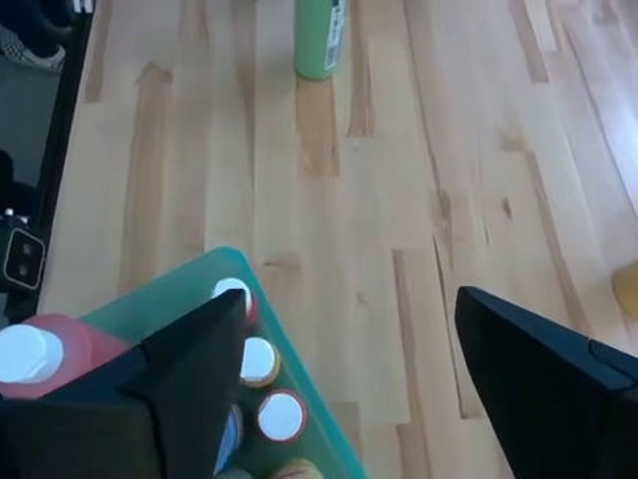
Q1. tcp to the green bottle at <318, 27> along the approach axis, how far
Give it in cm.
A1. Around 37.9 centimeters.

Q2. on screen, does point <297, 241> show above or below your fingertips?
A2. Above.

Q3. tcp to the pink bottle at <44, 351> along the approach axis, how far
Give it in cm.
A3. Around 8.0 centimeters.

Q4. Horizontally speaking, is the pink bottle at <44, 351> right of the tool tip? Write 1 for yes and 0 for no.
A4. 0

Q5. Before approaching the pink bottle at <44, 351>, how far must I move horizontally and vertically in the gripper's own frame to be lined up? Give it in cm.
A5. Left: 14.6 centimeters, down: 7.1 centimeters.

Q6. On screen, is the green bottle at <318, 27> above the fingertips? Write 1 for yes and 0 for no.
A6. 1.

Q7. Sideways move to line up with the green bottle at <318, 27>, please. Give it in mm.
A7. Left: 14 millimeters.

